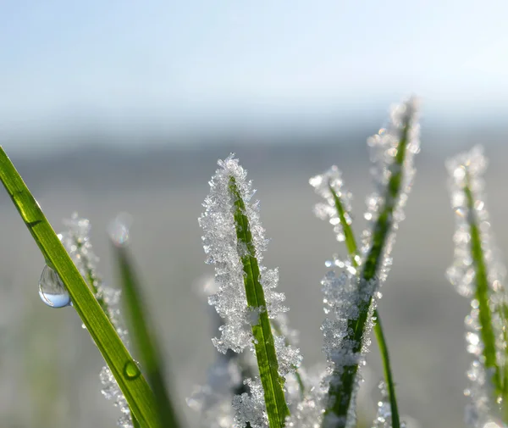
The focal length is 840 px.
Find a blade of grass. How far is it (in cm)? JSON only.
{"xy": [366, 277], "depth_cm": 6.0}
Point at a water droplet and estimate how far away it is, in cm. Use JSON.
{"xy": [52, 289], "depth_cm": 7.1}
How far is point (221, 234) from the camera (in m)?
0.064
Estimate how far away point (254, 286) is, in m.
0.063
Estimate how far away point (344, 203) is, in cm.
7.1
